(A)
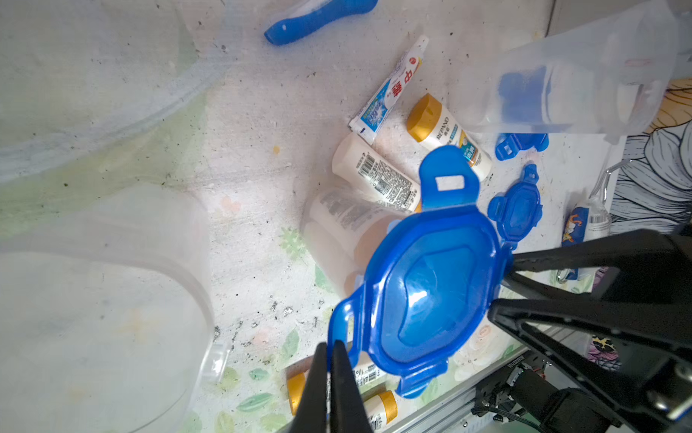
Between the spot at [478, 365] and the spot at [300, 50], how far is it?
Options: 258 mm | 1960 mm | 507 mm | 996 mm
507 mm

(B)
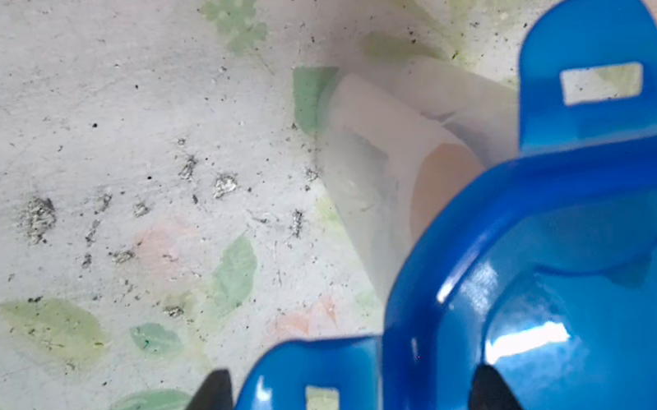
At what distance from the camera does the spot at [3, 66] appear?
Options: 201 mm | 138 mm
201 mm

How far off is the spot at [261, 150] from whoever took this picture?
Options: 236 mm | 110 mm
236 mm

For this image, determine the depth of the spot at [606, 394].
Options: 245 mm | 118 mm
118 mm

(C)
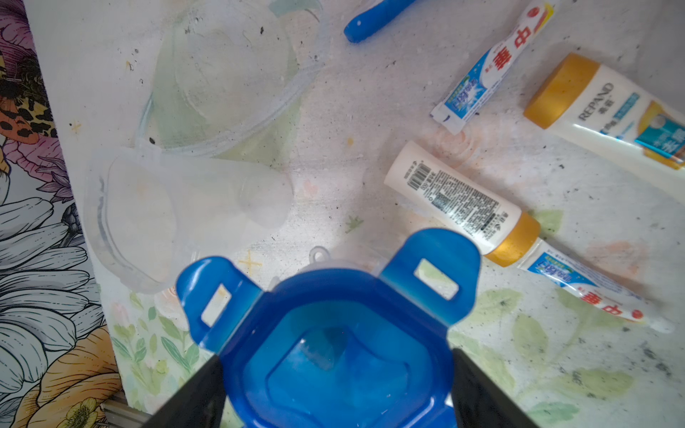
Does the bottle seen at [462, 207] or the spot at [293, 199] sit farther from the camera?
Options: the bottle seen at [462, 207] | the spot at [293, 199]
the spot at [293, 199]

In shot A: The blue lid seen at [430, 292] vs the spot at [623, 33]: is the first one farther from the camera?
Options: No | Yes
No

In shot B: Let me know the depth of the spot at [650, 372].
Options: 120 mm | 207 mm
120 mm

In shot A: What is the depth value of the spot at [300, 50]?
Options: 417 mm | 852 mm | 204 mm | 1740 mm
204 mm

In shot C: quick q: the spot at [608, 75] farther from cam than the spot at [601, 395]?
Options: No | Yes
No

